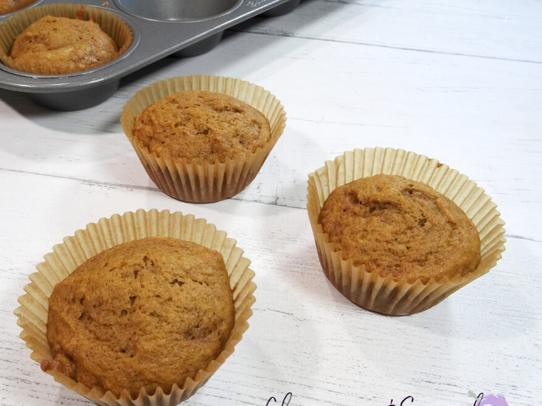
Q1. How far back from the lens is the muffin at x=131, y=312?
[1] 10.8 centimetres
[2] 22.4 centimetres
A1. [2] 22.4 centimetres

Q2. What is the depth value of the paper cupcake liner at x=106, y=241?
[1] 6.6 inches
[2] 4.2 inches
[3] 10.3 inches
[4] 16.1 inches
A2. [3] 10.3 inches

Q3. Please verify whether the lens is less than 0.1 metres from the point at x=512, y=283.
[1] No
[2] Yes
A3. [1] No

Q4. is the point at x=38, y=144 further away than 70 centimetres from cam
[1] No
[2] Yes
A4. [1] No

